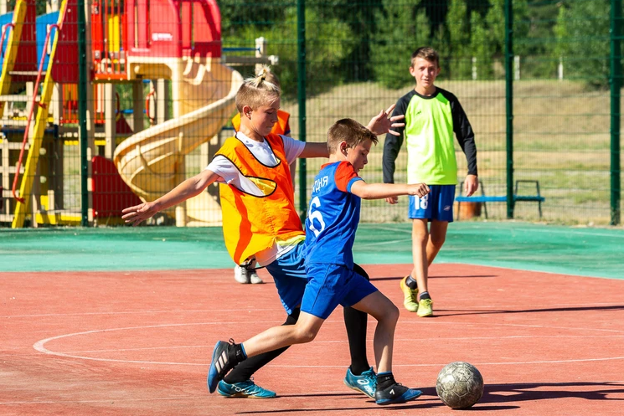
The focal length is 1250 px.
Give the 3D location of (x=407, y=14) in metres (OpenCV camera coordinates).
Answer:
(1.75, -3.55, 22.99)

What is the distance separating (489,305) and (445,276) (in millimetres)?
2009

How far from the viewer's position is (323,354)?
836 centimetres

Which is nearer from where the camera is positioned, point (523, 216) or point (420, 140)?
point (420, 140)

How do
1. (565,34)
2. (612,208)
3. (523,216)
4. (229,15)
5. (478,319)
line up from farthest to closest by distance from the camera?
(565,34)
(229,15)
(523,216)
(612,208)
(478,319)

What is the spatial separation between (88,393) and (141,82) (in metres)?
14.5

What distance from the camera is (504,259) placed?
14.4 meters

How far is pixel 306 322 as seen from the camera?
6.54 meters

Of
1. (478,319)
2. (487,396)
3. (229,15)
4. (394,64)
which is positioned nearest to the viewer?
(487,396)

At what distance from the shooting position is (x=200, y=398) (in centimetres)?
693

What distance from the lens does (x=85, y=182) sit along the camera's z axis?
58.9 feet

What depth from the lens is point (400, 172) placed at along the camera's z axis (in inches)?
1235

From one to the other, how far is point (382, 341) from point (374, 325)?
2.85 m

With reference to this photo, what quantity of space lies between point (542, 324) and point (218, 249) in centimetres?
665

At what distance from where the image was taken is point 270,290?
11568 mm

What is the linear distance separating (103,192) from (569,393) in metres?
12.3

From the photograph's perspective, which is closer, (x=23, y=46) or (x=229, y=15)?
(x=23, y=46)

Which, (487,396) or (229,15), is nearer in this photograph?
(487,396)

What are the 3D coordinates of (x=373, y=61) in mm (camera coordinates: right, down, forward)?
(1080, -2591, 22168)

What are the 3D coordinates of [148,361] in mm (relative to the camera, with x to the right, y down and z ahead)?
(-1053, 989, 8074)

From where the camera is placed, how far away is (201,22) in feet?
64.9

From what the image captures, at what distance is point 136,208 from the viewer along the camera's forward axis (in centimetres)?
635

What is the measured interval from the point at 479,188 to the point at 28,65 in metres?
11.0
